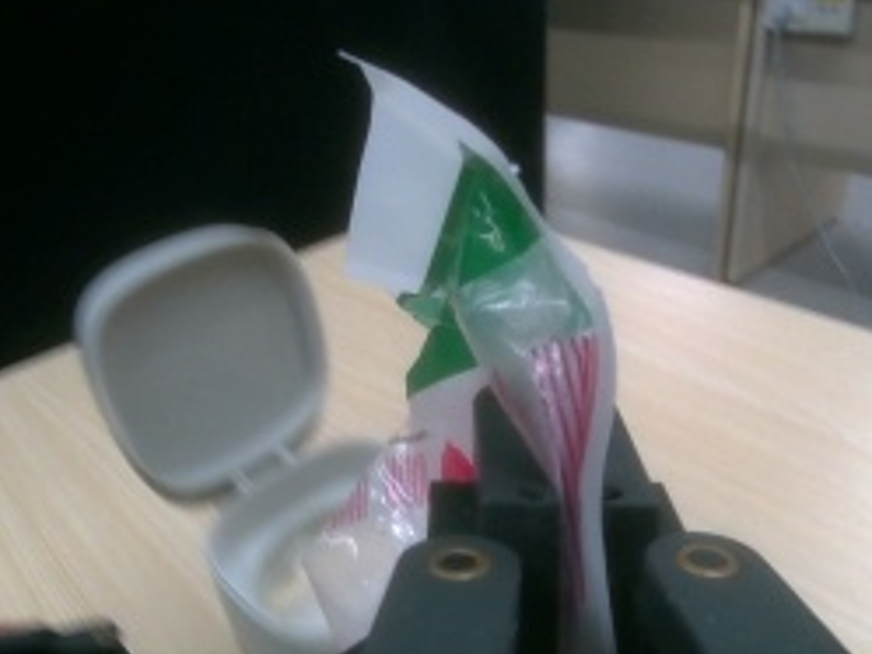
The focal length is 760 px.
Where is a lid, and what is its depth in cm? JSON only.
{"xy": [194, 320], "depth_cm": 22.3}
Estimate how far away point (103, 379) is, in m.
0.209
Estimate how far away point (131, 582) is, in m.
0.363
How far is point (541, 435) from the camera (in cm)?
8.8
